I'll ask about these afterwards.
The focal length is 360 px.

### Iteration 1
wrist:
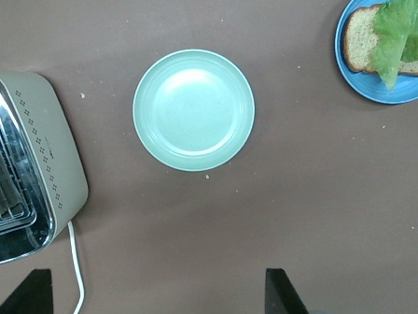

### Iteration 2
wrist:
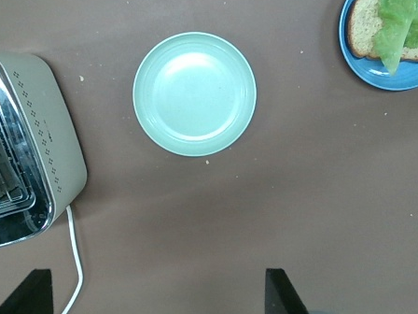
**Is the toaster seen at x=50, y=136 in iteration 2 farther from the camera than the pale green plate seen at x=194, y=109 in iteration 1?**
no

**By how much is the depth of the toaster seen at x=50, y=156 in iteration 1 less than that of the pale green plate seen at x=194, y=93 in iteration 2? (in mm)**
102 mm

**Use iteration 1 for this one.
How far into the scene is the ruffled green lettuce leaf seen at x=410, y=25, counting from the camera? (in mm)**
543 mm

